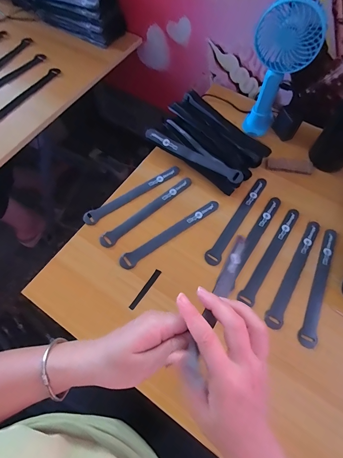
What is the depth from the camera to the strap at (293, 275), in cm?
41.5
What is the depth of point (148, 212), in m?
0.456
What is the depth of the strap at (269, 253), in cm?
42.6
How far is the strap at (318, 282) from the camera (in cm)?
40.5
